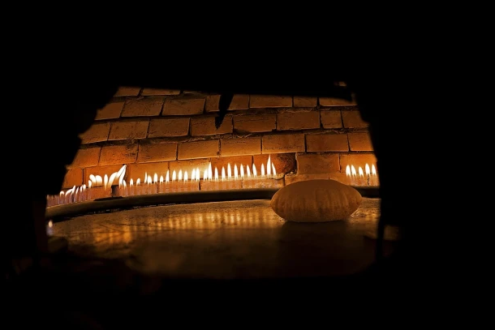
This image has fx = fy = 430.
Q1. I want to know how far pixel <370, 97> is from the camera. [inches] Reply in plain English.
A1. The z-distance from the camera to pixel <370, 97> is 31.7 inches.

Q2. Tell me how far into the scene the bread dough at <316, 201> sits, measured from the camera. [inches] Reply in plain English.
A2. The estimated depth of the bread dough at <316, 201> from the camera is 44.3 inches.

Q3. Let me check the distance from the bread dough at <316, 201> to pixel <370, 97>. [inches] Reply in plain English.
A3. The distance of the bread dough at <316, 201> from pixel <370, 97> is about 14.7 inches.

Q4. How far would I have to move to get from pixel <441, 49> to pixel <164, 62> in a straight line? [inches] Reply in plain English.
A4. A straight line from pixel <441, 49> to pixel <164, 62> would be 19.6 inches long.

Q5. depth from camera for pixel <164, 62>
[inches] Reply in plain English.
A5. The camera depth at pixel <164, 62> is 31.1 inches.

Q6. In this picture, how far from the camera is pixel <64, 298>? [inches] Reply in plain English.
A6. As far as I can tell, pixel <64, 298> is 31.2 inches from the camera.

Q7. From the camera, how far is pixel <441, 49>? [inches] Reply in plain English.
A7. In camera coordinates, pixel <441, 49> has a depth of 29.8 inches.

